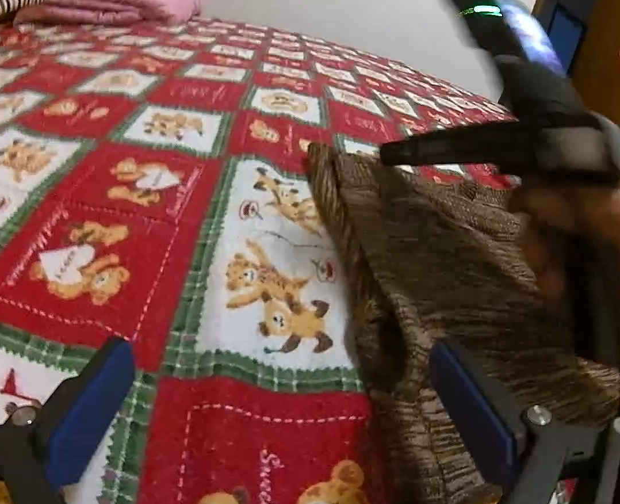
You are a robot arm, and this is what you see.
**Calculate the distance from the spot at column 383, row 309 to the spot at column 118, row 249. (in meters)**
Straight line: 0.123 meters.

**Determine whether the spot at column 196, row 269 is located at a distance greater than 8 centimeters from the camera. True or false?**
True

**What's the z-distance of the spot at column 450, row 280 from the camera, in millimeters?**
Estimated at 178 millimeters.

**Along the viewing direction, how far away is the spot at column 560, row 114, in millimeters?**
It's roughly 109 millimeters from the lens.

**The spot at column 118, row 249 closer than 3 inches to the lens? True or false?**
False

